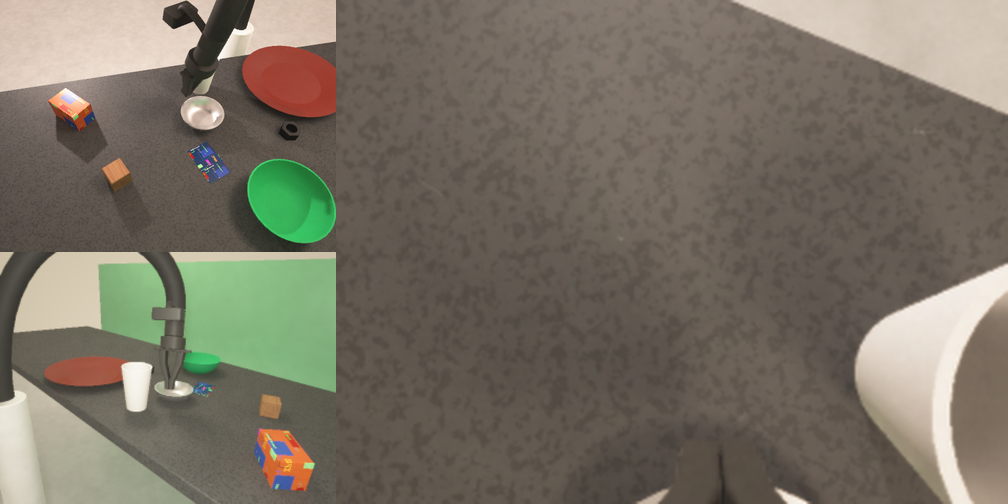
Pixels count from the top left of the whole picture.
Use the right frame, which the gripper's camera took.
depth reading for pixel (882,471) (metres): 0.194
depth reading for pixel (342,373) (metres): 0.214
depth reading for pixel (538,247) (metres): 0.214
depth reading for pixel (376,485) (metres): 0.208
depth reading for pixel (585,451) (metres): 0.203
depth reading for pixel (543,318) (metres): 0.211
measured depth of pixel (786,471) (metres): 0.197
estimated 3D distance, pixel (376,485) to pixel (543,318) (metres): 0.085
